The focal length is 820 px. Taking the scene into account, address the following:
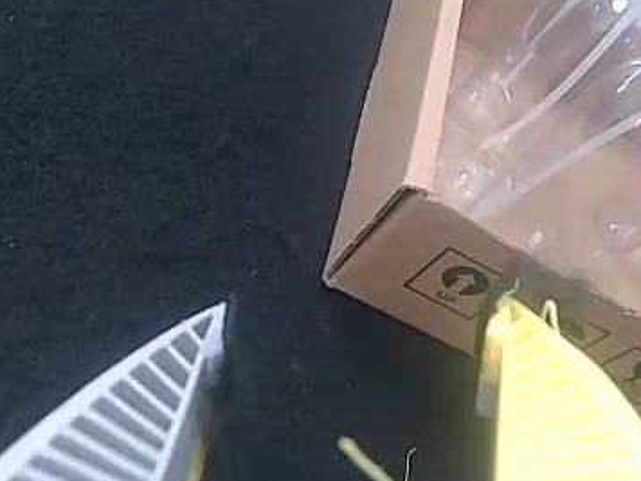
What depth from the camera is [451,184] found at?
0.914 ft

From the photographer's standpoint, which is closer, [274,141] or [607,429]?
[607,429]

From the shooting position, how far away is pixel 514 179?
286 mm

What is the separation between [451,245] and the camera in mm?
209

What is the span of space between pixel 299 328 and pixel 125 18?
11.4cm

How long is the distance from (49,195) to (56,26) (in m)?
0.060

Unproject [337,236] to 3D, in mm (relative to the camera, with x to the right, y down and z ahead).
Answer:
(5, -1, 239)

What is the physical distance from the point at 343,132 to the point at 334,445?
0.107 metres

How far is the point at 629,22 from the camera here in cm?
22.6

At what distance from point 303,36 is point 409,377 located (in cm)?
12.8

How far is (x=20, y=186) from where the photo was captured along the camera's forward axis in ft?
0.693

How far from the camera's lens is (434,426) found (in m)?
0.233

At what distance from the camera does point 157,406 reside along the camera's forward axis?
0.105m

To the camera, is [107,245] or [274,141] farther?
[274,141]

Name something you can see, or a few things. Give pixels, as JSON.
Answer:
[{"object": "box", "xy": [560, 316]}]

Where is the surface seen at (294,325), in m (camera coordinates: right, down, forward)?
(-0.007, 0.023, 0.228)

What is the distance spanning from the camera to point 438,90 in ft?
0.726

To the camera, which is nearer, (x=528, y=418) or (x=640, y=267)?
(x=528, y=418)
